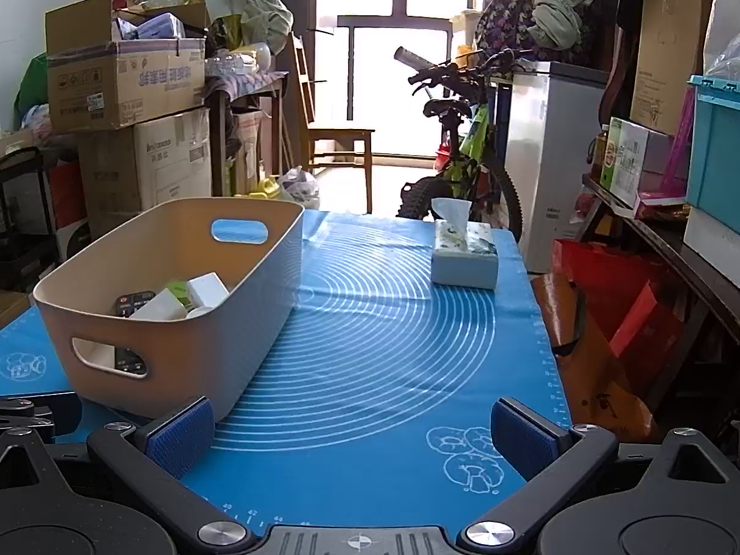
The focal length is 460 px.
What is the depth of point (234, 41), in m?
1.874
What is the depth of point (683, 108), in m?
0.755
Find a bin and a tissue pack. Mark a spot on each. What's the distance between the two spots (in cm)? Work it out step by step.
Bin: at (738, 137), depth ≈ 57.4 cm
Tissue pack: at (464, 263), depth ≈ 60.6 cm
Difference across the image ≈ 59.6 cm
Depth difference = 60.6 − 57.4 = 3.2 cm
Distance = √(difference across the image² + depth difference²) = √(59.6² + 3.2²) = 59.7 cm
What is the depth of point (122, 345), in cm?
31.6
